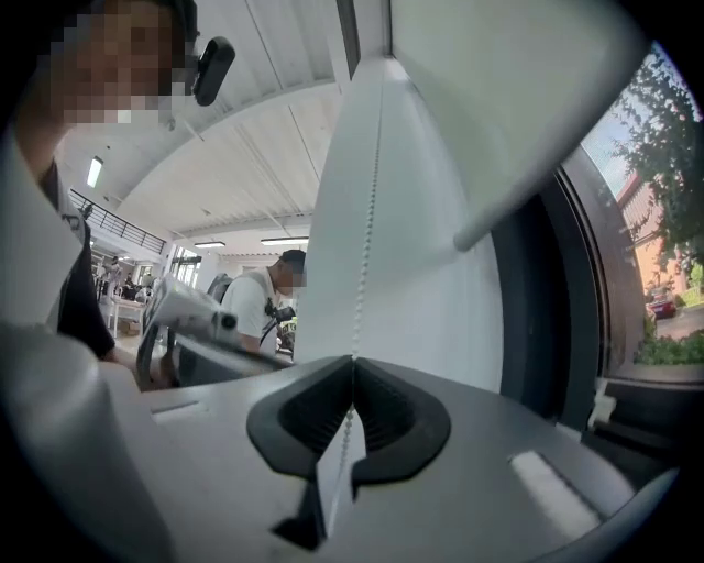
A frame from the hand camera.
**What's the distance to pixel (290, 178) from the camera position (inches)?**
83.3 inches.

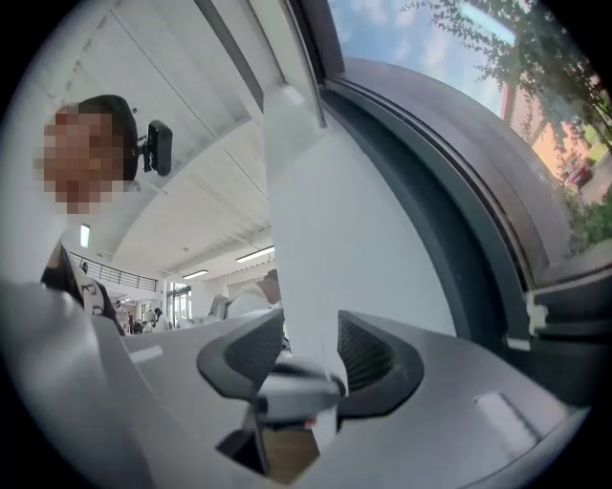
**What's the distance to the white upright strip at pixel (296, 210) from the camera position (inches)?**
10.2 inches.

